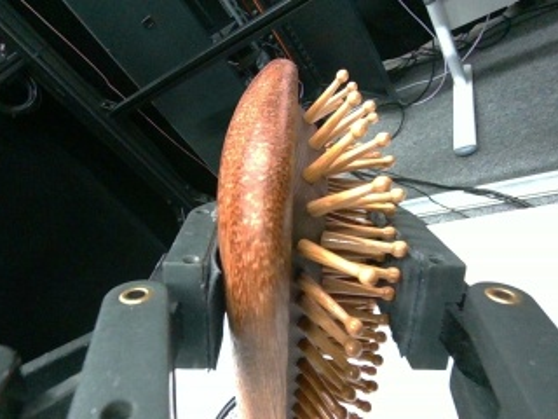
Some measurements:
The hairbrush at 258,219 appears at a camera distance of 70 mm.
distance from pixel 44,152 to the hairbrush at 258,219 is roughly 1363 mm
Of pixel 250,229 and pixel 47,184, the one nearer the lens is pixel 250,229.
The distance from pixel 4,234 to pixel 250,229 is 1273 mm.
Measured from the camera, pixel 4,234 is 1065 mm away.
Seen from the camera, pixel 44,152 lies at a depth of 1191 mm.
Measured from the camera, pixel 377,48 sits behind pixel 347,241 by 1724 mm.
